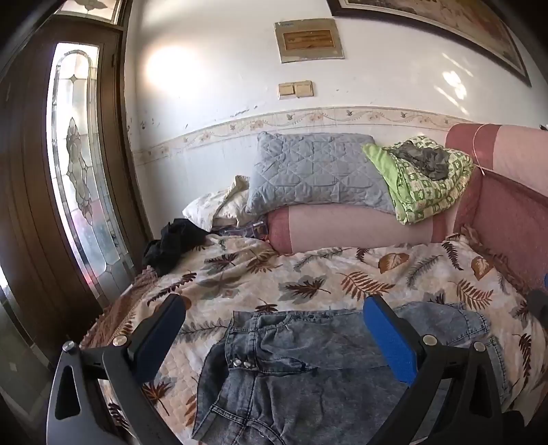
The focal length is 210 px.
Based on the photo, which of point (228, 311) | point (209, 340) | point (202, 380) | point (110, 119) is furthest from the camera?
point (110, 119)

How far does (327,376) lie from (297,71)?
1.200 metres

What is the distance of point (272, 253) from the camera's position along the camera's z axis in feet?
2.745

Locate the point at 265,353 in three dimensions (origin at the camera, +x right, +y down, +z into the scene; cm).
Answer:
(-1.6, 23.8, 37.9)

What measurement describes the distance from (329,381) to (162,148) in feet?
4.522

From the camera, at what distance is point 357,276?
24.30 inches

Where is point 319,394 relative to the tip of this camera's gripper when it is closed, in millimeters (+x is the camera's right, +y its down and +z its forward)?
(80, 244, 153)

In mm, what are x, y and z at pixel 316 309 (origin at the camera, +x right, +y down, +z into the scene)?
(113, 194, 519)

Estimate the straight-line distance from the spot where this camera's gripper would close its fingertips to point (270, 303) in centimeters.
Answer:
46.2

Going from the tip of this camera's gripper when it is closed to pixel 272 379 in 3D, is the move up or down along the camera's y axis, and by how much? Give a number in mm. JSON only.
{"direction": "down", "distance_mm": 229}

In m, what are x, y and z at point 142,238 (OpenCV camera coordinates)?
(-0.853, 0.017, 1.189)

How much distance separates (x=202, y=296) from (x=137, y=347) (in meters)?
0.585

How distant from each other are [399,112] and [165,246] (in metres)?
1.286

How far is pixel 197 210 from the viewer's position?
35.44 inches

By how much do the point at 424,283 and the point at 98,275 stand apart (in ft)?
4.707

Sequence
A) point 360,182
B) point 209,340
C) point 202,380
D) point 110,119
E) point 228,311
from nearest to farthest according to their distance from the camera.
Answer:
point 202,380 → point 209,340 → point 228,311 → point 360,182 → point 110,119

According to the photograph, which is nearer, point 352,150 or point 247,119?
point 352,150

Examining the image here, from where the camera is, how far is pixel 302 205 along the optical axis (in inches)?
32.85

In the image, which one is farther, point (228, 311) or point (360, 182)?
point (360, 182)

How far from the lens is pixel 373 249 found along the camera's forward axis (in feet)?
2.491

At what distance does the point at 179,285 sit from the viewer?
0.671 m

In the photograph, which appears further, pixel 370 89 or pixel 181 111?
pixel 181 111

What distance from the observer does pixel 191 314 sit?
1.744 feet

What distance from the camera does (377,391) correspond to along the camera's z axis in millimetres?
267

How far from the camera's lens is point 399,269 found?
58.6 centimetres

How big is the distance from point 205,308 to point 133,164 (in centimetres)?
108.4

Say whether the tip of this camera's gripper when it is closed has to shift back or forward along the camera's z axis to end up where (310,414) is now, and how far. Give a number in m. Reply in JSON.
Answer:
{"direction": "forward", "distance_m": 0.118}
